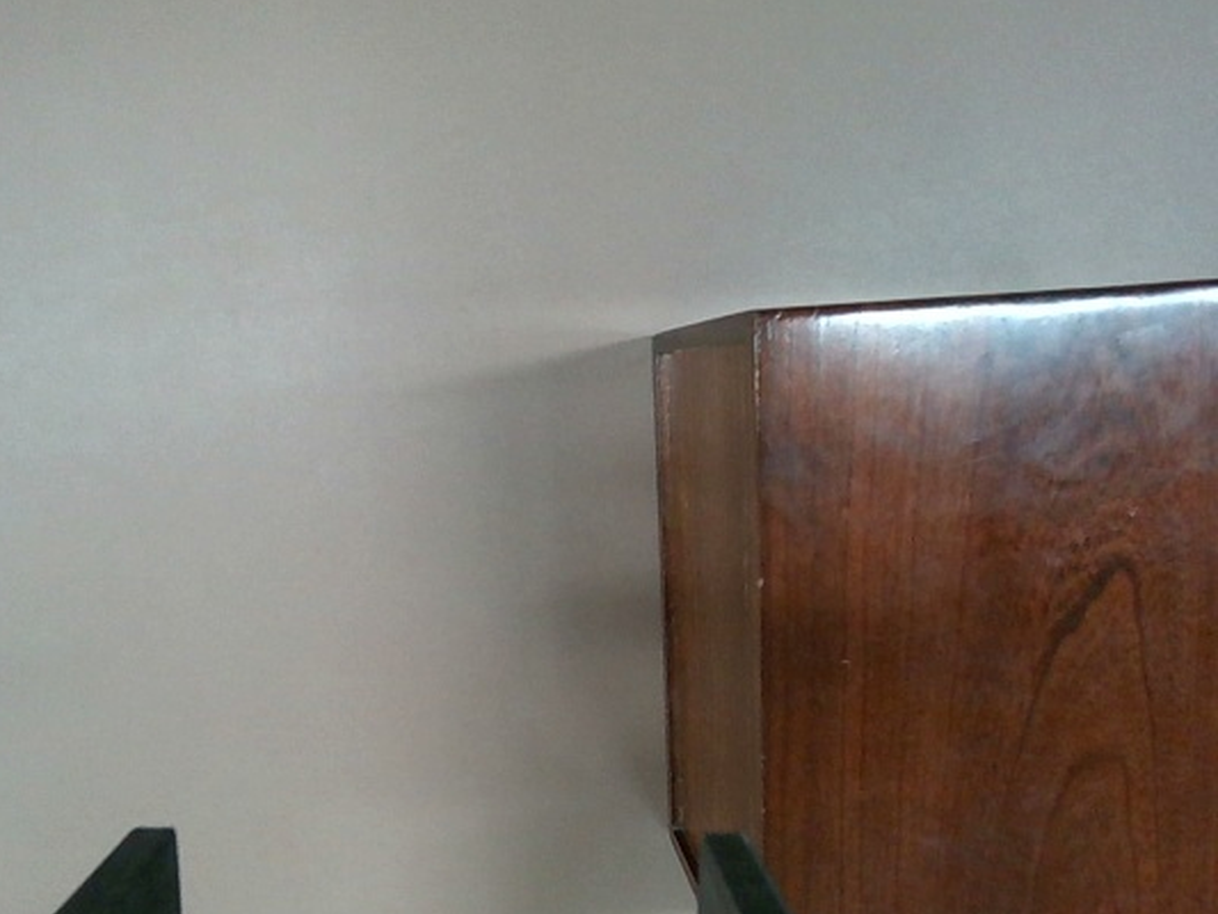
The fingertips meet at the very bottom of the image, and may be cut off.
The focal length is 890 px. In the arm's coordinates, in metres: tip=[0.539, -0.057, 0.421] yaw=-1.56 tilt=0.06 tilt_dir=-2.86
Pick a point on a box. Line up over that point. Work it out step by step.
Box: at (967, 650)
Going straight down, the gripper lands at: (468, 545)
Offset right in the picture ≈ 0.221 m
Offset up in the picture ≈ -0.019 m
Picture right, in the arm's axes = (cos(yaw), sin(yaw)) = (cos(-1.56), sin(-1.56)) = (0.011, -1.000)
Picture up, in the arm's axes = (-sin(yaw), cos(yaw)) = (1.000, 0.011)
Move = offset right * picture right + offset up * picture up = 0.221 * (0.011, -1.000) + (-0.019) * (1.000, 0.011) = (-0.017, -0.221) m
Goal = tip + move = (0.539, -0.057) + (-0.017, -0.221) = (0.522, -0.278) m
Distance to move = sqrt((-0.017)^2 + (-0.221)^2) = 0.222 m
Lined up to begin with (within 0.02 m)? 0.222 >= 0.02, so no
